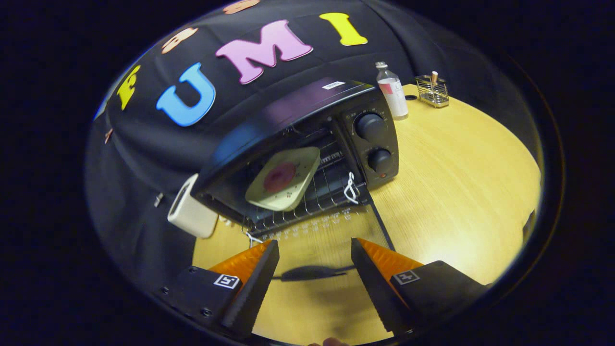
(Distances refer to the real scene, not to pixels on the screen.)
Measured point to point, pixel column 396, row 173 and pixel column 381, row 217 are 88 millimeters apart.
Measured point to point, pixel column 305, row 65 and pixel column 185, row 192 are 748 millimeters apart.
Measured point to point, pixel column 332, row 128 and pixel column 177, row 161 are 907 millimeters apart.
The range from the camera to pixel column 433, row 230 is 176 millimeters.
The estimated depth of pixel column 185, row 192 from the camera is 410 millimeters.
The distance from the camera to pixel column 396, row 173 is 236 millimeters.
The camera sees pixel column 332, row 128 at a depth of 166 millimeters.
